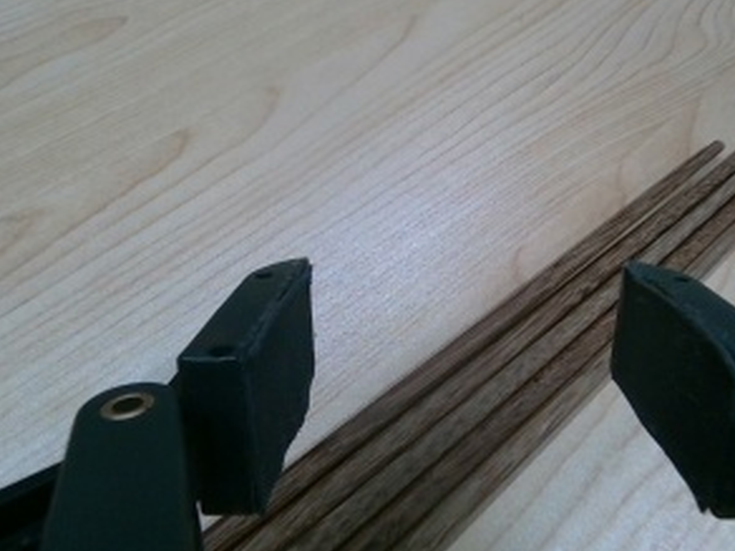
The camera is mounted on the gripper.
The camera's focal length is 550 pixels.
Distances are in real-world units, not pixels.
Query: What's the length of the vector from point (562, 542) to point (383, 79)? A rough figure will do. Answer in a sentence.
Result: The segment joining point (562, 542) and point (383, 79) has a length of 6 inches.
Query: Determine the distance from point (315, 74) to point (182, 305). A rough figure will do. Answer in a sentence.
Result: The distance from point (315, 74) to point (182, 305) is 4 inches.
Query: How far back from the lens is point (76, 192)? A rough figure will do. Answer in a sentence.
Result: The range from the camera to point (76, 192) is 6 inches.
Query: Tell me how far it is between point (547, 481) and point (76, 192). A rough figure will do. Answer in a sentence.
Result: The distance from point (547, 481) to point (76, 192) is 6 inches.
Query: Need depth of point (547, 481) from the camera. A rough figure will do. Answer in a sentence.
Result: Measured from the camera, point (547, 481) is 5 inches away.
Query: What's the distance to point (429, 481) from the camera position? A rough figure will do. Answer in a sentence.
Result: From the viewpoint of this photo, point (429, 481) is 5 inches away.
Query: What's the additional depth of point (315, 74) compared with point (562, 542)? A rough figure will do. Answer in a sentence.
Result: Point (315, 74) is farther from the camera than point (562, 542) by 3 inches.
